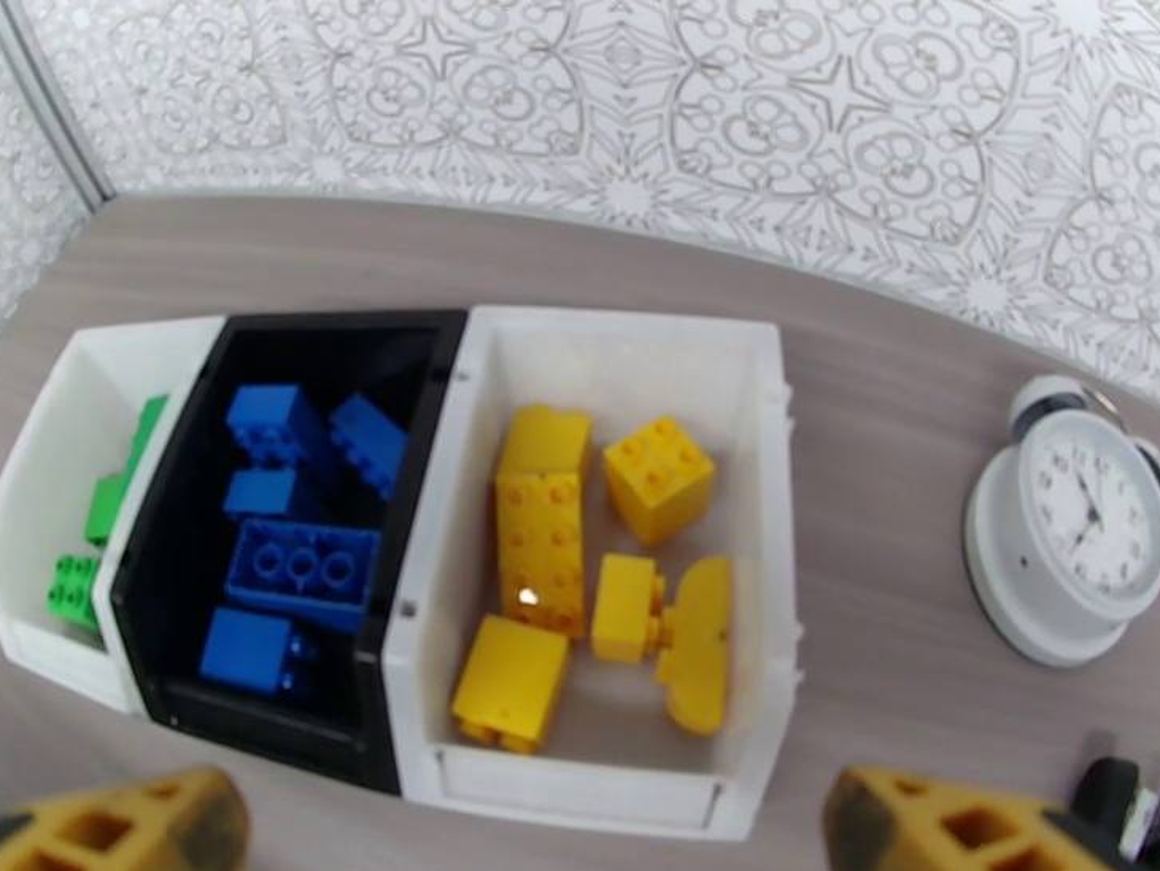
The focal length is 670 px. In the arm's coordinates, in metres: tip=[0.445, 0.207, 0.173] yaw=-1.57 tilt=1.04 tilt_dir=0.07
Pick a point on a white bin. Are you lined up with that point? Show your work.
White bin: pixel (610, 328)
Going straight down, the gripper lands at: (604, 842)
Offset right in the picture ≈ 0.015 m
Offset up in the picture ≈ 0.176 m
Picture right, in the arm's axes = (cos(yaw), sin(yaw)) = (cos(-1.57), sin(-1.57)) = (0.001, -1.000)
Picture up, in the arm's axes = (-sin(yaw), cos(yaw)) = (1.000, 0.001)
Move = offset right × picture right + offset up × picture up = 0.015 × (0.001, -1.000) + 0.176 × (1.000, 0.001) = (0.176, -0.015) m
Goal = tip + move = (0.445, 0.207) + (0.176, -0.015) = (0.621, 0.192) m
Distance to move = √(0.176² + (-0.015)²) = 0.177 m
Lined up (within 0.02 m)? 0.177 ≥ 0.02, so no
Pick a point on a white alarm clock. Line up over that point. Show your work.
White alarm clock: pixel (1081, 525)
Going straight down, the gripper lands at: (604, 842)
Offset right in the picture ≈ 0.221 m
Offset up in the picture ≈ 0.092 m
Picture right, in the arm's axes = (cos(yaw), sin(yaw)) = (cos(-1.57), sin(-1.57)) = (0.001, -1.000)
Picture up, in the arm's axes = (-sin(yaw), cos(yaw)) = (1.000, 0.001)
Move = offset right × picture right + offset up × picture up = 0.221 × (0.001, -1.000) + 0.092 × (1.000, 0.001) = (0.092, -0.221) m
Goal = tip + move = (0.445, 0.207) + (0.092, -0.221) = (0.537, -0.014) m
Distance to move = √(0.092² + (-0.221)²) = 0.239 m
Lined up to begin with (within 0.02 m)? 0.239 ≥ 0.02, so no
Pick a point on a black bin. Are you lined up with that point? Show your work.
Black bin: pixel (340, 328)
Going straight down, the gripper lands at: (604, 842)
Offset right in the picture ≈ -0.095 m
Offset up in the picture ≈ 0.190 m
Picture right, in the arm's axes = (cos(yaw), sin(yaw)) = (cos(-1.57), sin(-1.57)) = (0.001, -1.000)
Picture up, in the arm's axes = (-sin(yaw), cos(yaw)) = (1.000, 0.001)
Move = offset right × picture right + offset up × picture up = -0.095 × (0.001, -1.000) + 0.190 × (1.000, 0.001) = (0.190, 0.095) m
Goal = tip + move = (0.445, 0.207) + (0.190, 0.095) = (0.635, 0.302) m
Distance to move = √(0.190² + 0.095²) = 0.212 m
Lined up (within 0.02 m)? 0.212 ≥ 0.02, so no
